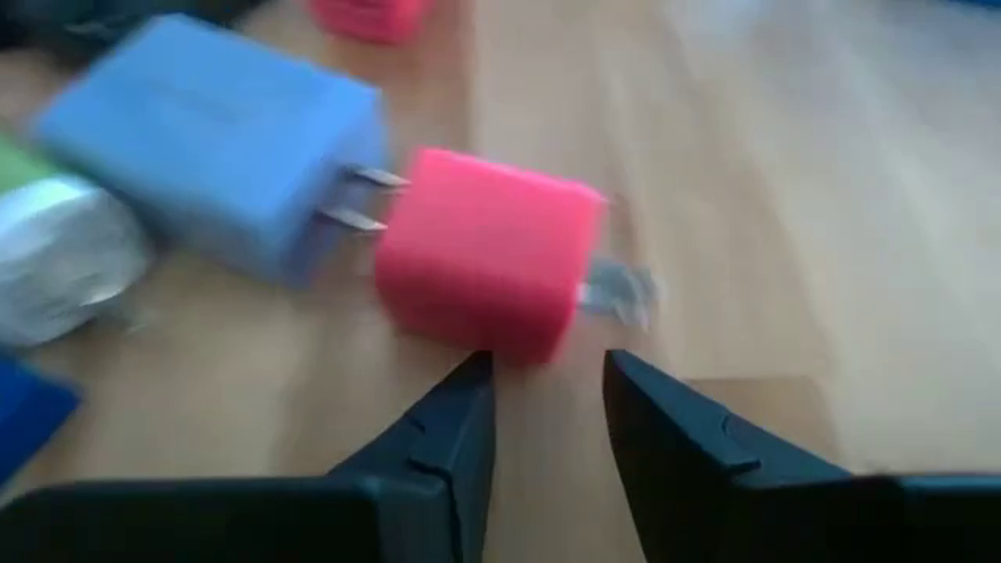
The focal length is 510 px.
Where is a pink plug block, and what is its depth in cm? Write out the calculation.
Location: (488, 249)
Opposite edges: (386, 224), (581, 284)
Apparent span = √((581 - 386)² + (284 - 224)²) = 204 px
Physical span ≈ 3.9 cm
Distance = focal length × physical span / apparent span = 510 × 3.9 / 204 = 9.8 cm
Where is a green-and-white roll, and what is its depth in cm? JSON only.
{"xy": [46, 249], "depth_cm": 9.4}
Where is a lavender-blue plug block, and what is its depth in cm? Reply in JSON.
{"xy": [219, 149], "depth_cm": 10.7}
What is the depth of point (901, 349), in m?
0.137
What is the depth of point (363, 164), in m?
0.127
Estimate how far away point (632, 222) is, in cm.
14.5
